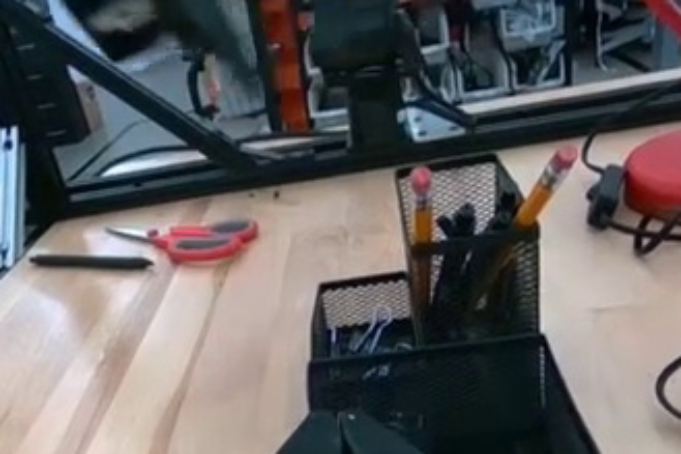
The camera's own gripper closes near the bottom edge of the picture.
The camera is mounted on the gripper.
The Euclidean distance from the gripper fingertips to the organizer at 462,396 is 0.205 metres.
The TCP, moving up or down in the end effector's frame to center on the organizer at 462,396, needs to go 0.079 metres down.
